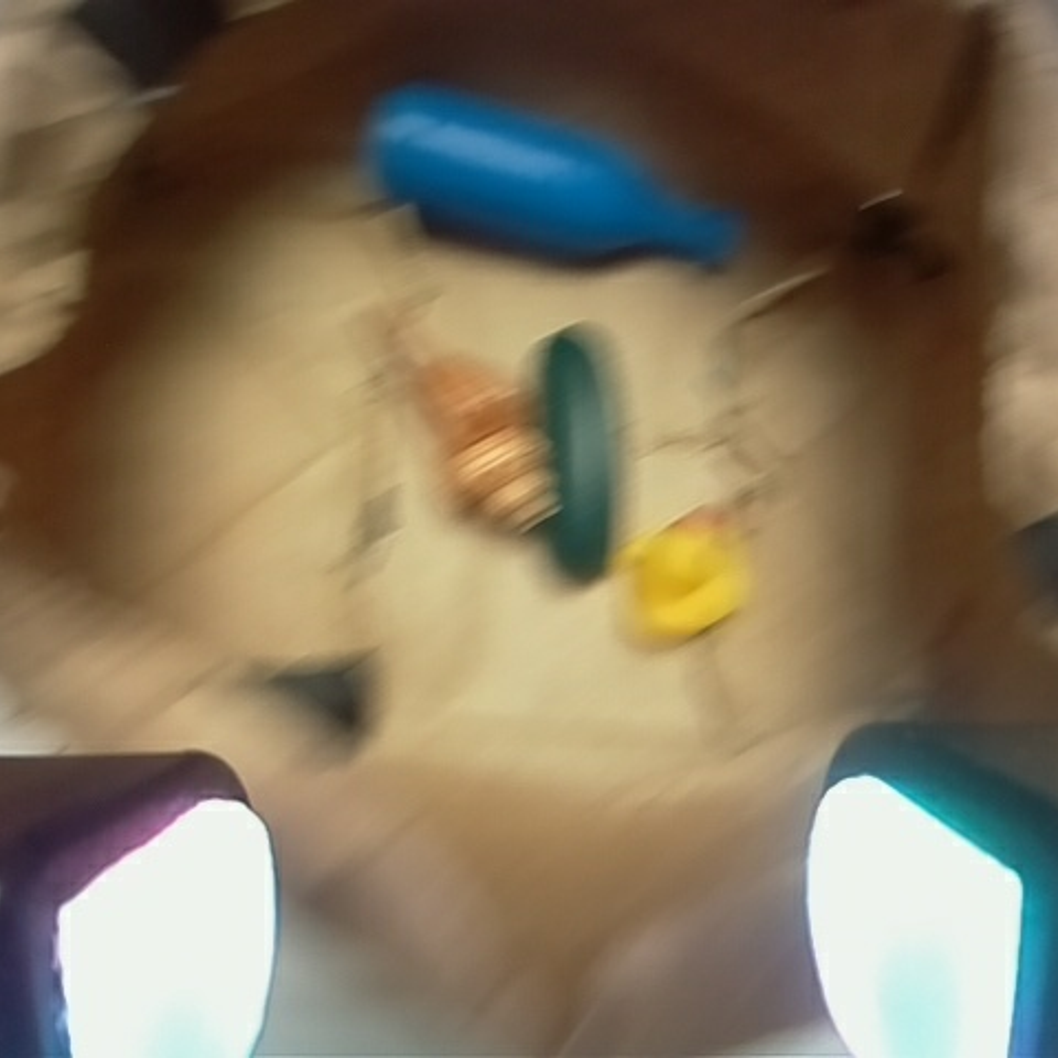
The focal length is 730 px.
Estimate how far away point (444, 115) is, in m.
0.22
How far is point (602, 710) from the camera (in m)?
0.22
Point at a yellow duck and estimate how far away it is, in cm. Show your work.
Position in the image: (686, 571)
Endpoints: (629, 606), (741, 549)
Size in the image = √((741 - 629)² + (606 - 549)²) = 126 px
Physical size ≈ 4.0 cm
Distance = focal length · physical size / size in the image = 730 · 4.0 / 126 = 23.2 cm
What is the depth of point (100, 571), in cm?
19.8
